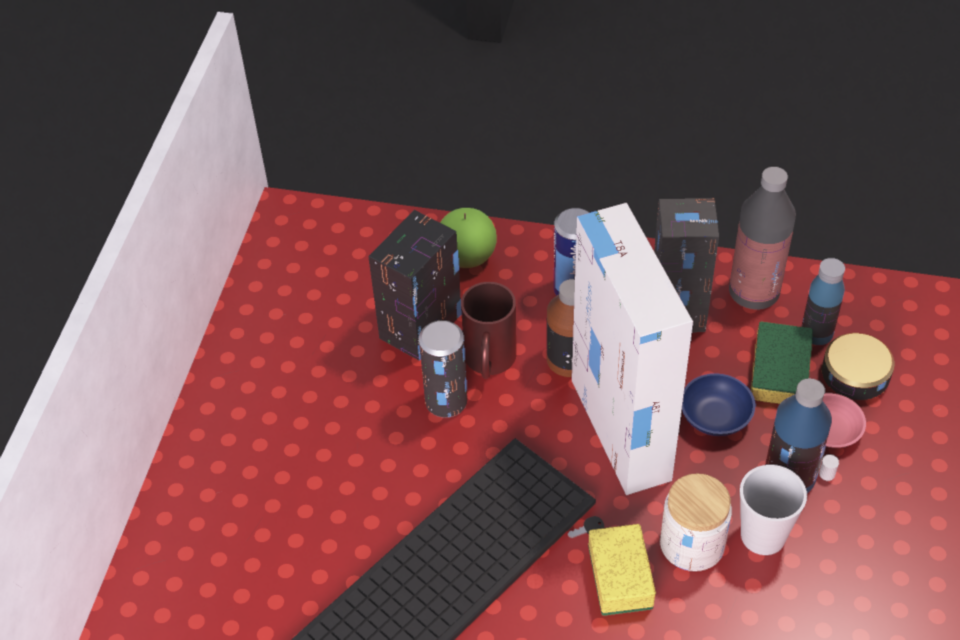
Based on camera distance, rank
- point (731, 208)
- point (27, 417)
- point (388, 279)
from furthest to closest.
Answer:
point (731, 208) > point (388, 279) > point (27, 417)

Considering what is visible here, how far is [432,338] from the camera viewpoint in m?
1.75

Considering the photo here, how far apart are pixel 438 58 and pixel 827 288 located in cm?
164.2

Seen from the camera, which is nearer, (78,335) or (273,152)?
(78,335)

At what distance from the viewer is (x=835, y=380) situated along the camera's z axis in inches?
71.78

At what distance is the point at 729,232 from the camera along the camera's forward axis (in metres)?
2.92

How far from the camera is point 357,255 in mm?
2010

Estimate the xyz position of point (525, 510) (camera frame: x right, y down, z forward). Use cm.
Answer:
(5.3, 22.3, 173.0)

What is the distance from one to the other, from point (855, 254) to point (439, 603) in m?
1.51

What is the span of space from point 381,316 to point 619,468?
362 millimetres

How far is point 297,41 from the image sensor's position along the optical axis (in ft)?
10.90

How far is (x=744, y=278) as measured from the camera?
1894mm

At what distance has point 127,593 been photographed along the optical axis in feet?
5.56

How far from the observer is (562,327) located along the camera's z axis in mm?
1797

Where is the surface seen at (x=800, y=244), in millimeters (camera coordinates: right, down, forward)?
(629, -148, 2898)

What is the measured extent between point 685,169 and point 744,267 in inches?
46.63

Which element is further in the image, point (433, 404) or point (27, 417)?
point (433, 404)

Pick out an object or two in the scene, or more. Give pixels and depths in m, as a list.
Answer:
- box (689,252): 1.787 m
